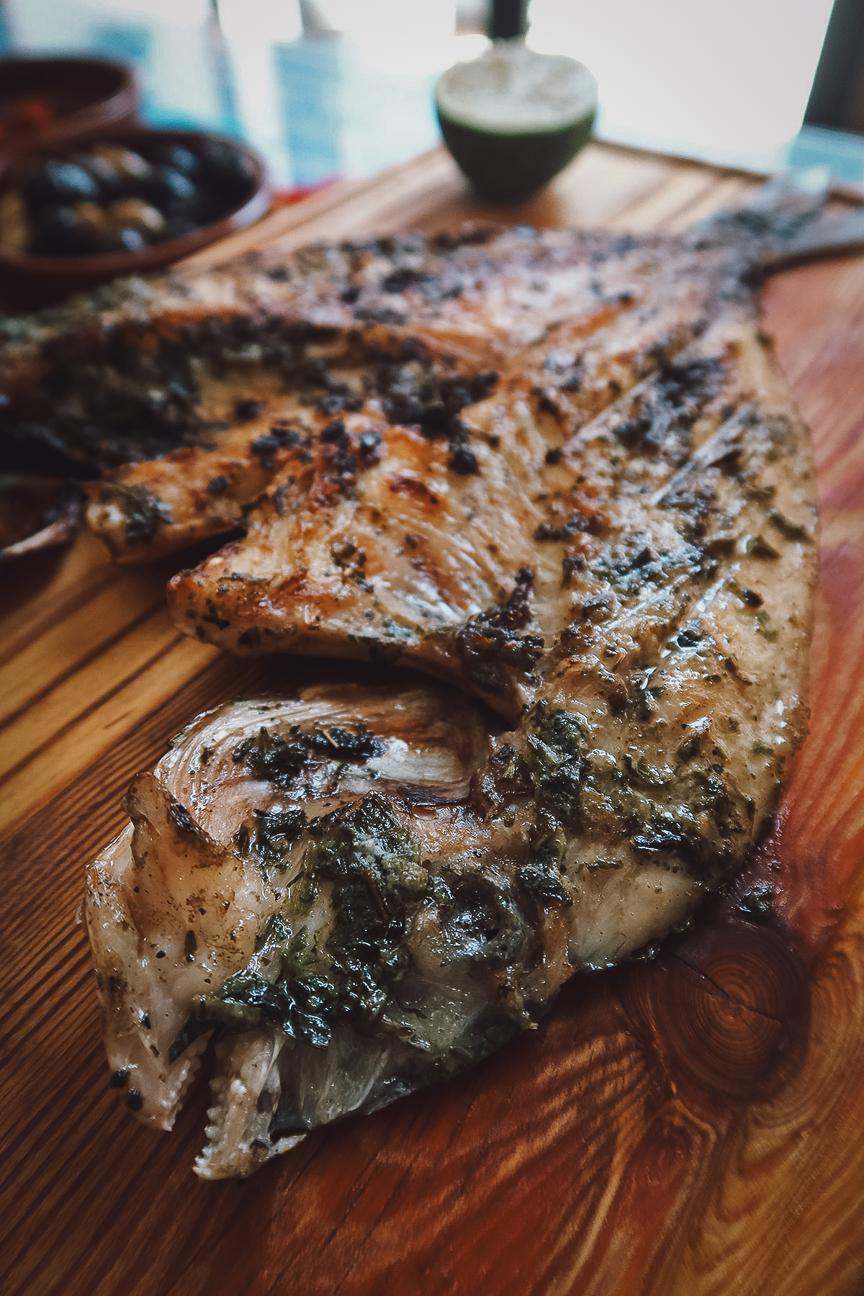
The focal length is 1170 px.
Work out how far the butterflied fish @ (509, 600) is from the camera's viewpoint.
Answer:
11.2 in
